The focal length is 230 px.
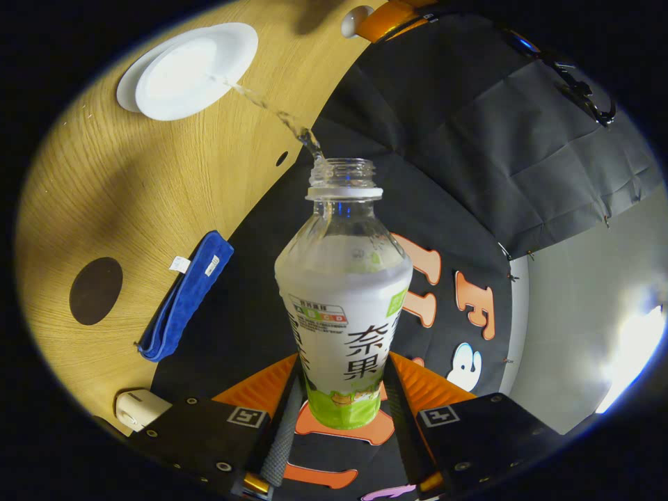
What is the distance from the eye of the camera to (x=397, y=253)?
0.270 feet

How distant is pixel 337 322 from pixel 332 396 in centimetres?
6.9

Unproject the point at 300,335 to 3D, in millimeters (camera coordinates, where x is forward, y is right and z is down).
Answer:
(92, -15, 43)

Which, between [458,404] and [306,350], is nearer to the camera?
[458,404]

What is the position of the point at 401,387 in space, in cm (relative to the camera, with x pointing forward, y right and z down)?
(8.7, 3.3, 7.6)

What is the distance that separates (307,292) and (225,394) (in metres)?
0.077

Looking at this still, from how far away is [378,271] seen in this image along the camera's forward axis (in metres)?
0.074

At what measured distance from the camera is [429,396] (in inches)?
2.96

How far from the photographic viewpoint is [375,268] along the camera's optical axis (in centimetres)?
7.4

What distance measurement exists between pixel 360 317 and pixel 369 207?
0.155ft

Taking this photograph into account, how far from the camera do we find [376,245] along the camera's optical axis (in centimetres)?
8.0

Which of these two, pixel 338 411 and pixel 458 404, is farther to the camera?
pixel 338 411

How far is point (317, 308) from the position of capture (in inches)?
2.99

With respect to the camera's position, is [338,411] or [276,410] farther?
[338,411]

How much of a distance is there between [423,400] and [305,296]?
0.077 m

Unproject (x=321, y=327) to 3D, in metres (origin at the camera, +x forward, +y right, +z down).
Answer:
(0.080, -0.005, 0.033)

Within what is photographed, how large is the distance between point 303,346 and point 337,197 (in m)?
0.076

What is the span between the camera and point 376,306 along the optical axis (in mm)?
75

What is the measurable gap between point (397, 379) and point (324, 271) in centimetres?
8.1

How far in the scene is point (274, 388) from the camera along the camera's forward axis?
0.293 ft

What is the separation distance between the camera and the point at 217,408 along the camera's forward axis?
60 millimetres
